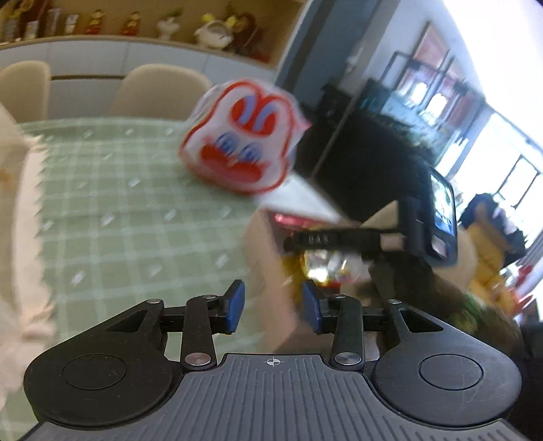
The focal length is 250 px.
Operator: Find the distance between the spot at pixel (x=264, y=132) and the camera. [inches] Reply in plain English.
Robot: I'd estimate 16.6 inches.
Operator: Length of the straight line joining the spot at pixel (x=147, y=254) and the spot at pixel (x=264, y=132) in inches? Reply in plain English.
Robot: It comes to 10.9 inches.
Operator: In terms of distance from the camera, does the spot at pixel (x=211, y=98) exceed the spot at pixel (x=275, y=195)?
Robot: no
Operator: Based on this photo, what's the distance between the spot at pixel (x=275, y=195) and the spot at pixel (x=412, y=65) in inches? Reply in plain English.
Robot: Estimated: 99.1 inches.
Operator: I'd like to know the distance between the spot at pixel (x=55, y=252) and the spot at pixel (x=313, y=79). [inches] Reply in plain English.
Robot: ~118.7 inches
